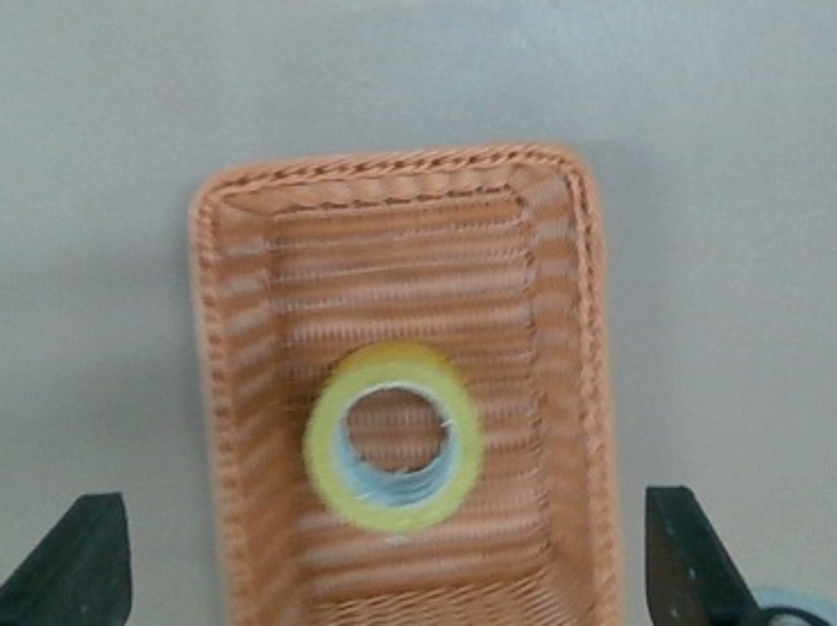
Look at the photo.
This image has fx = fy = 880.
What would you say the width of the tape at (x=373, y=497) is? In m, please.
Roughly 0.113 m.
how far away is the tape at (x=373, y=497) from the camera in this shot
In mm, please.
Roughly 571 mm.
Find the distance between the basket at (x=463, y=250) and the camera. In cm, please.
Roughly 58.4 cm.
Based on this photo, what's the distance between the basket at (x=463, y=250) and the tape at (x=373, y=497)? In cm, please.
Roughly 17.1 cm.
